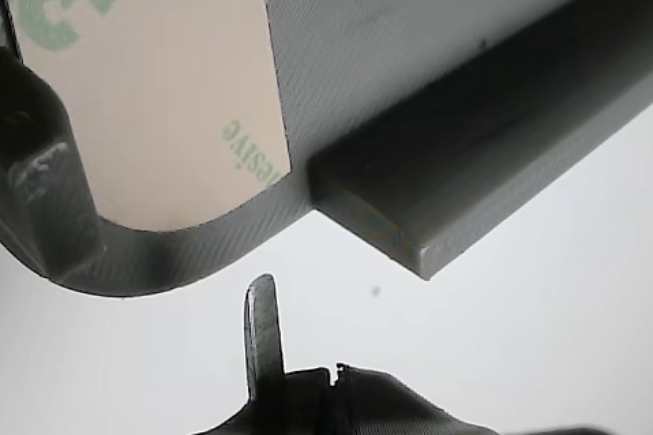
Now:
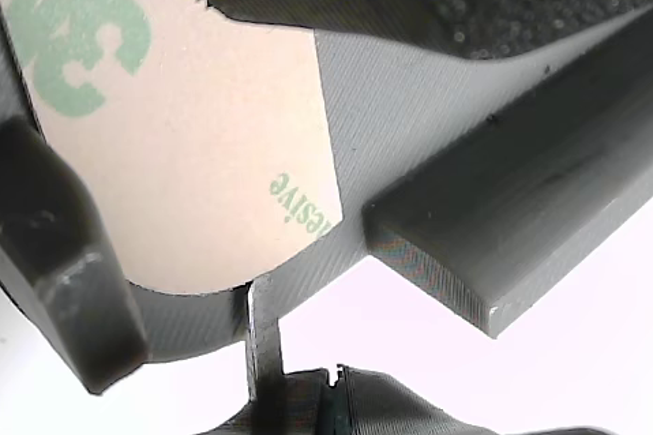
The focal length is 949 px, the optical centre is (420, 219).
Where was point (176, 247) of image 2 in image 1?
[136, 180]
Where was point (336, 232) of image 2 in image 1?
[283, 183]
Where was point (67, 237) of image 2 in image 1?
[40, 131]
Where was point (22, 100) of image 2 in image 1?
[7, 31]
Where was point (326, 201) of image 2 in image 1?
[274, 151]
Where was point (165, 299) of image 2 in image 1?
[125, 231]
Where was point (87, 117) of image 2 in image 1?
[62, 51]
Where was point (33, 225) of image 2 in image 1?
[12, 119]
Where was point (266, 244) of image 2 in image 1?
[218, 186]
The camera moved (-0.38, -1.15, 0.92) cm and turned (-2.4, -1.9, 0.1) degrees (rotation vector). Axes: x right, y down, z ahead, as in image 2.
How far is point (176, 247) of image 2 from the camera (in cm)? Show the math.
Match in image 1: (136, 180)
Lens distortion: too large to triangulate
Depth ~ 9.5 cm
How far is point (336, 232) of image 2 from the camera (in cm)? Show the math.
Match in image 1: (283, 183)
Lens distortion: small
Corrected for the turn = (283, 183) rotated by (2.4, 1.9, -0.1) degrees = (315, 144)
Shift in y = 144 - 232 = -88 px
Pixels from centre = 144 - 219 = -75 px
Depth = (focal length * move down - pixels from centre * move ahead) / shift = (949 * (-1.15) - (-75) * 0.92) / (-88) = (-1091.35 - (-69)) / (-88) = -1022.35 / (-88) = 11.6 cm
